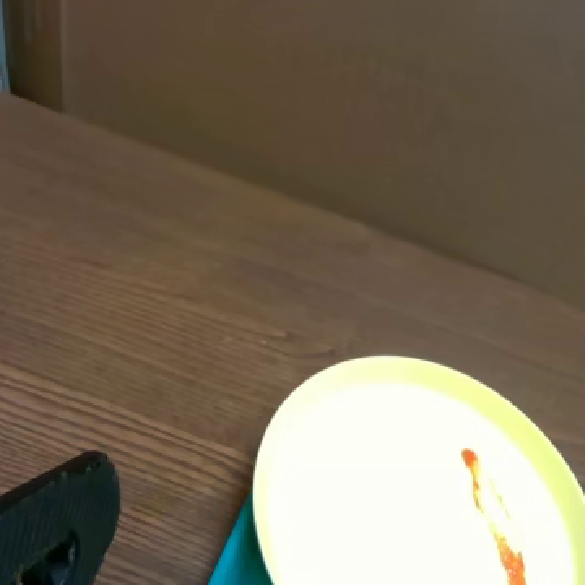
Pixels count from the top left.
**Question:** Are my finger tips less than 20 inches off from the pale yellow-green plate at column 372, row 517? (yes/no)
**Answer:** yes

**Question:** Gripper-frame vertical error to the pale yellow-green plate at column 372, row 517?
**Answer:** down 6.1 inches

